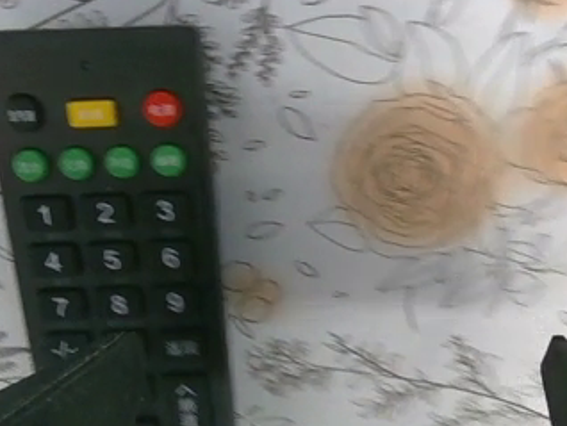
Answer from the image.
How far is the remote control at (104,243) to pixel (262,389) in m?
0.061

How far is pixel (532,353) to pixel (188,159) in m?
0.103

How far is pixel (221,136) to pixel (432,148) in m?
0.050

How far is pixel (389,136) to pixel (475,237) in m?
0.034

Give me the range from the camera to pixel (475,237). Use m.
0.172

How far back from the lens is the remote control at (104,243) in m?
0.159

